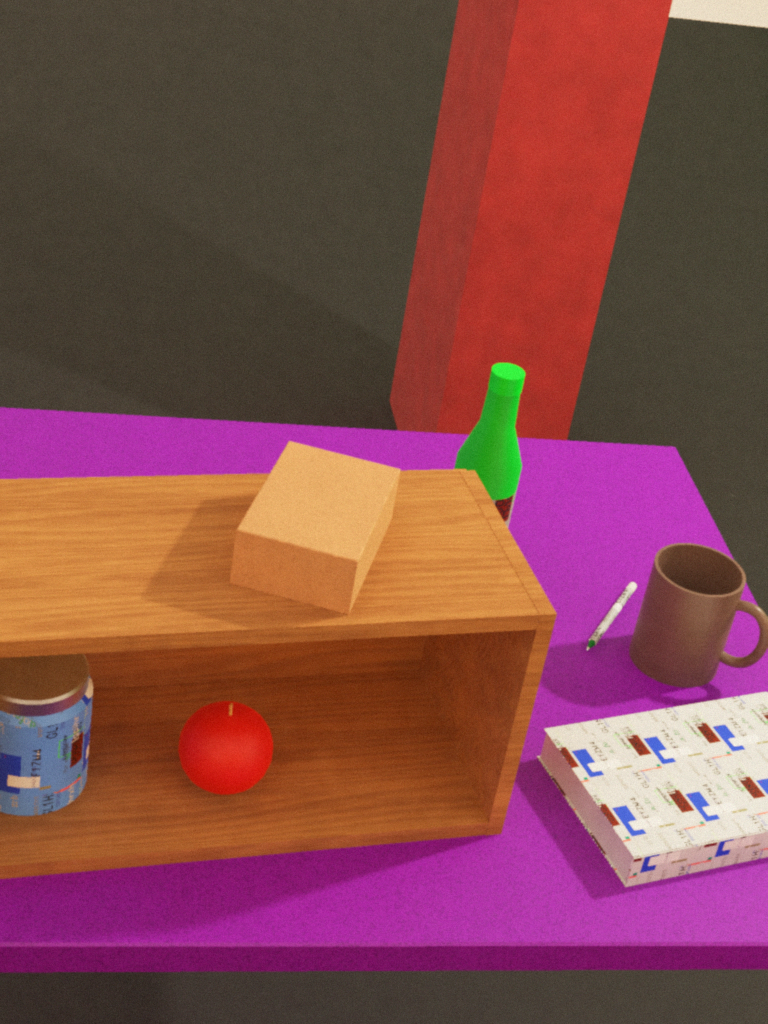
* **the pen @ <611, 615> depth estimate:** 5 feet
* **the book @ <668, 785> distance from viewpoint:** 5 feet
* **the box @ <315, 527> observed depth:** 4 feet
